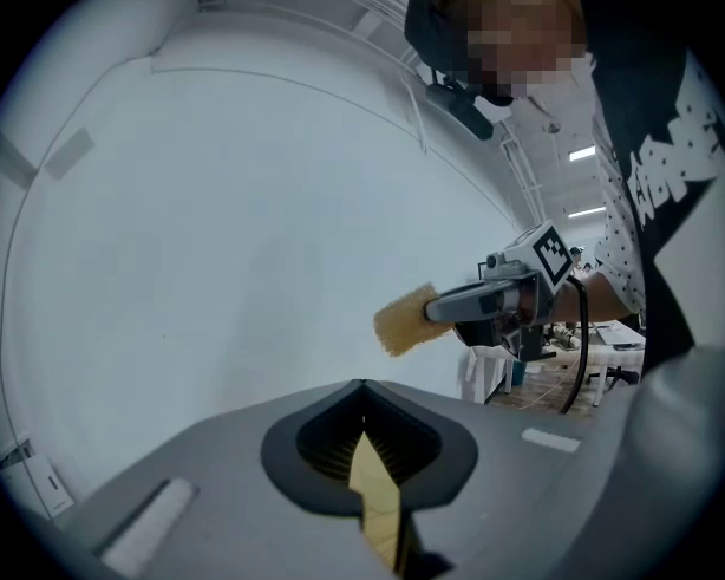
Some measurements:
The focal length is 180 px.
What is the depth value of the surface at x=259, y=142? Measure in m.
About 0.476 metres.
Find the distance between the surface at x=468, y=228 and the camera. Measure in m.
About 1.238 metres.
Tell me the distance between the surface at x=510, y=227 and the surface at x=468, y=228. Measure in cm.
About 177.2 centimetres.
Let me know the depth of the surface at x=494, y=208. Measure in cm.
About 176.6 centimetres.
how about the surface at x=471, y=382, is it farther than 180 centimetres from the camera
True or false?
False.
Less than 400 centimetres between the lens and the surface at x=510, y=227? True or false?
True.
